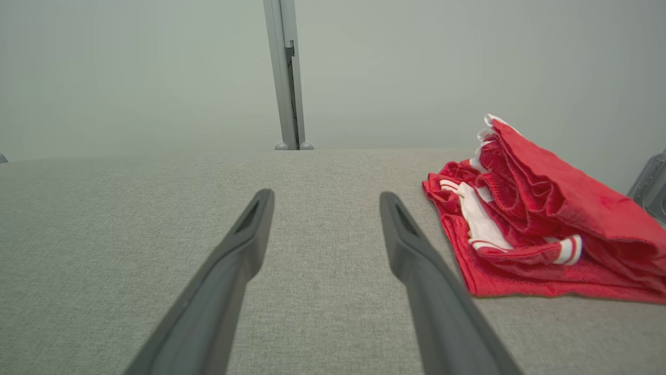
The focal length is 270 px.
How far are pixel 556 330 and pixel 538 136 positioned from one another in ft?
2.179

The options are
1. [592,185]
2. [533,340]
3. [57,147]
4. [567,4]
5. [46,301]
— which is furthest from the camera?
[57,147]

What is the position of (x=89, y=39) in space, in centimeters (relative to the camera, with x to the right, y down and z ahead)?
(-58.8, -35.6, 60.7)

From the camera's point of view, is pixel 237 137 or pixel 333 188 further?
pixel 237 137

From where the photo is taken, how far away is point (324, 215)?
294 millimetres

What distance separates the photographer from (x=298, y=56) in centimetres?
61.7

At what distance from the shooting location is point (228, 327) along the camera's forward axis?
0.064m

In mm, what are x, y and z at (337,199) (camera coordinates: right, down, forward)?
(5, 14, 318)

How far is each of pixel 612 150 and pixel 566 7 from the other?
418 mm

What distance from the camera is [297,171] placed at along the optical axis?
38.1 cm

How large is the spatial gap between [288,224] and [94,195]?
0.898ft

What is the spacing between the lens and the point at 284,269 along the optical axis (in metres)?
0.237

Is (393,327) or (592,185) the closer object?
(393,327)

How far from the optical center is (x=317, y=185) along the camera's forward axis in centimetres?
34.7

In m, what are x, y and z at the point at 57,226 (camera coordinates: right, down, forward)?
(-0.312, 0.045, 0.288)

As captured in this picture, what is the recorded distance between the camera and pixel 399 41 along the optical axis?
23.16 inches

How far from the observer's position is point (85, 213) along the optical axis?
12.11 inches

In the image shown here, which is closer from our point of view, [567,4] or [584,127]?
[567,4]

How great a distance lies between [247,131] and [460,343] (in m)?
0.742

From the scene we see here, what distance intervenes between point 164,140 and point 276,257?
693 mm

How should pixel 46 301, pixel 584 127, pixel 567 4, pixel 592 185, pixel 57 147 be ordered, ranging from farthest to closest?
1. pixel 57 147
2. pixel 584 127
3. pixel 567 4
4. pixel 592 185
5. pixel 46 301

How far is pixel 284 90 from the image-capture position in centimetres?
66.5

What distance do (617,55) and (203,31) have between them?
0.934 m
